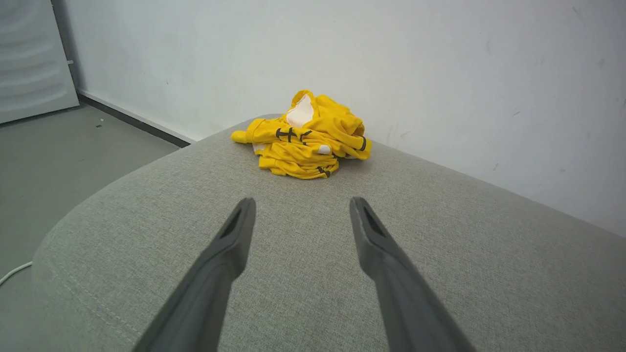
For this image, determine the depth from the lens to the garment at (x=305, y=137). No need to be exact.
32 cm
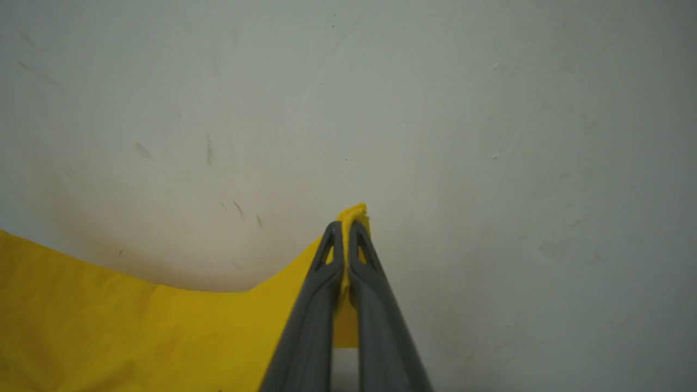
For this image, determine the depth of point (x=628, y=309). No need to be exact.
24 cm
